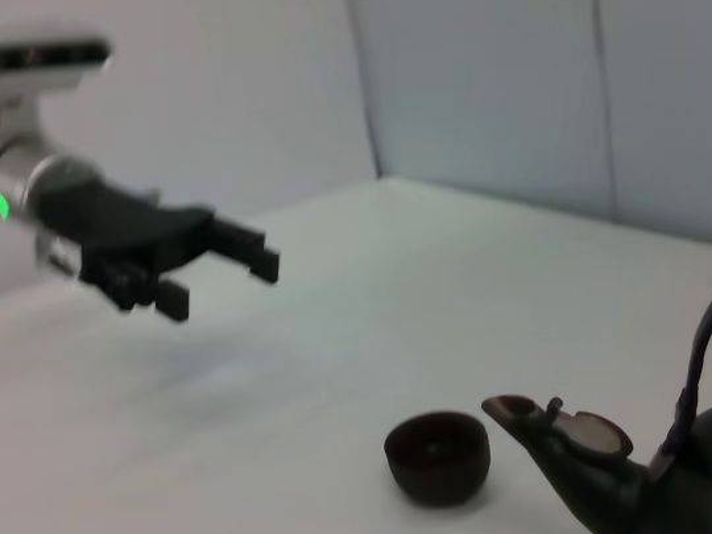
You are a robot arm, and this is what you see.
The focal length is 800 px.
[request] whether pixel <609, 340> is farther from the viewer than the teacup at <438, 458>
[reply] yes
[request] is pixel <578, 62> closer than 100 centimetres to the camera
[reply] yes
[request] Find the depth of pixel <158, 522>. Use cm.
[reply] 41.6 centimetres
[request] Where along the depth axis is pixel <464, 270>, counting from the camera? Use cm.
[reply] 67.6 centimetres
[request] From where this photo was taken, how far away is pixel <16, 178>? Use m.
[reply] 0.499 metres
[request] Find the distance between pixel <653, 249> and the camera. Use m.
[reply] 0.649 metres
